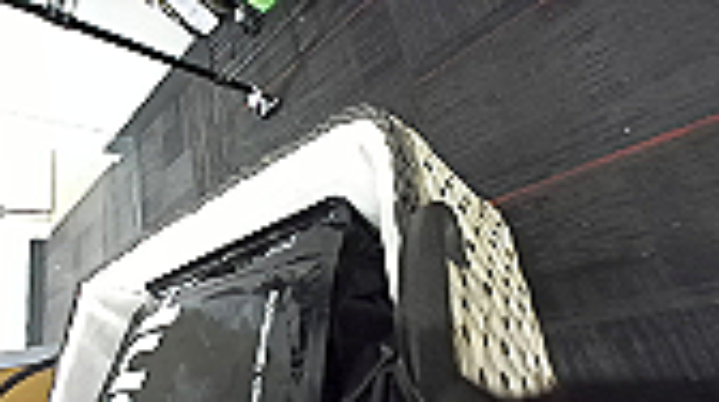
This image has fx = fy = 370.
Prompt: Do you think the point at x=383, y=62 or the point at x=190, y=79 is closer to the camera?
Response: The point at x=383, y=62.

Prompt: in the picture how much farther away the point at x=370, y=83 is than the point at x=567, y=228
Response: Around 0.312 metres.

Prompt: At what distance from the camera does the point at x=387, y=53 appear?
Response: Around 0.930 metres.

Prompt: How much further from the camera does the point at x=147, y=198 appear to be than the point at x=310, y=19?
Response: Around 0.598 metres.

Prompt: Compute the norm of the vector from the point at x=310, y=19 to the point at x=387, y=53.
Response: Around 0.341 metres.

Prompt: How far apart are the point at x=190, y=79 and the point at x=383, y=62 in real space, point to point?
Response: Around 0.976 metres.

